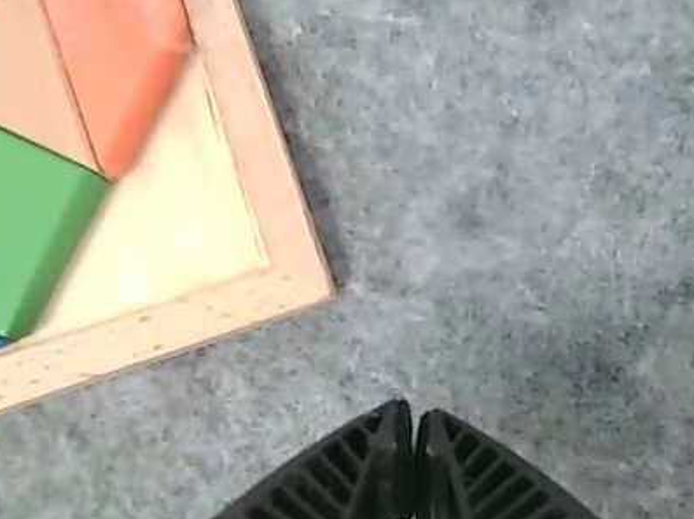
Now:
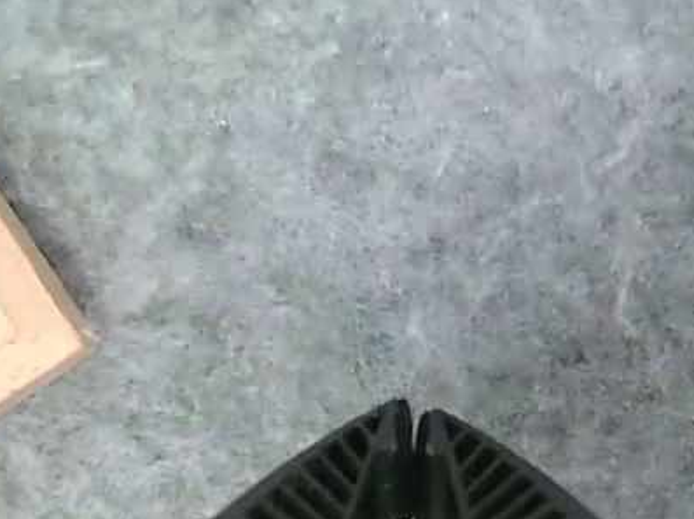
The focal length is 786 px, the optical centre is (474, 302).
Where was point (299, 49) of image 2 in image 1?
[602, 60]
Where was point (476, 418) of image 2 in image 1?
[680, 472]
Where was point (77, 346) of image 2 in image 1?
[325, 294]
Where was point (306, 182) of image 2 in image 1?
[574, 193]
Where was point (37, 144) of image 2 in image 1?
[326, 83]
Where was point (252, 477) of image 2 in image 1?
hidden
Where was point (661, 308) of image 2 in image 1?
out of view
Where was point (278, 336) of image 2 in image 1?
[512, 337]
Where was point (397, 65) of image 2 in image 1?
[693, 101]
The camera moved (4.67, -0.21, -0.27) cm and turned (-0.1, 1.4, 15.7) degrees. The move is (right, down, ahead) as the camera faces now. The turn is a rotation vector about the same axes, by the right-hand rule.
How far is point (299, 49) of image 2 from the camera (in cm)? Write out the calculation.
In image 1: (602, 60)
Lens distortion: small
With the camera's turn undone = (602, 60) rotated by (0.1, -1.4, -15.7) degrees = (512, 36)
Disparity in x = 512 − 299 = 213 px
Pixels from centre = 512 − 474 = 38 px
Depth = (focal length × move right − pixels from centre × move ahead) / disparity = (786 × 4.67 − 38 × (-0.27)) / 213 = (3670.62 − (-10.26)) / 213 = 3680.88 / 213 = 17.3 cm
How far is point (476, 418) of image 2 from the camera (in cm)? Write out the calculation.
In image 1: (680, 472)
Lens distortion: small
With the camera's turn undone = (680, 472) rotated by (0.1, -1.4, -15.7) degrees = (698, 410)
Disparity in x = 698 − 476 = 222 px
Pixels from centre = 698 − 474 = 224 px
Depth = (focal length × move right − pixels from centre × move ahead) / disparity = (786 × 4.67 − 224 × (-0.27)) / 222 = (3670.62 − (-60.48)) / 222 = 3731.1 / 222 = 16.8 cm
